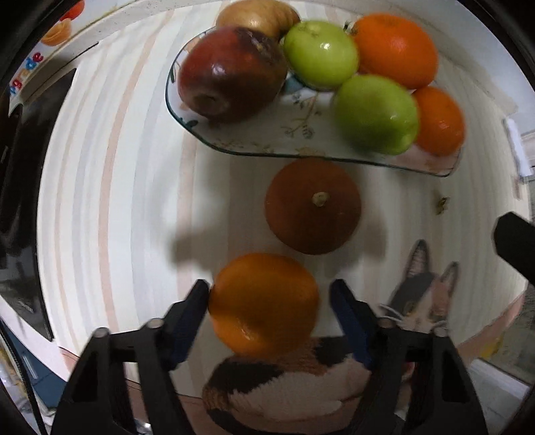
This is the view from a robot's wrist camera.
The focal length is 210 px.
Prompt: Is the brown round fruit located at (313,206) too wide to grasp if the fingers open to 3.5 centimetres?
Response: Yep

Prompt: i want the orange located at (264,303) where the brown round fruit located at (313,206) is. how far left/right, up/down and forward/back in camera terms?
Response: Right by 2.1 centimetres, up by 4.5 centimetres and back by 0.4 centimetres

